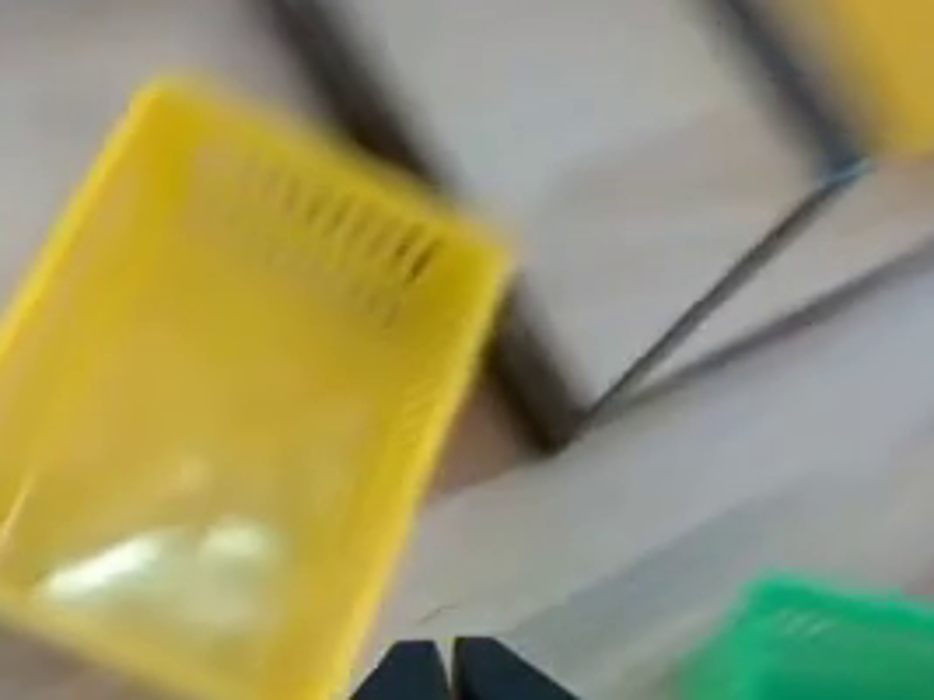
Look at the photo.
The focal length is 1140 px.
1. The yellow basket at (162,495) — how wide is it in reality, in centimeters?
Approximately 11.2 cm
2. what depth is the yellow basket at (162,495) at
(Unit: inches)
Approximately 13.1 in
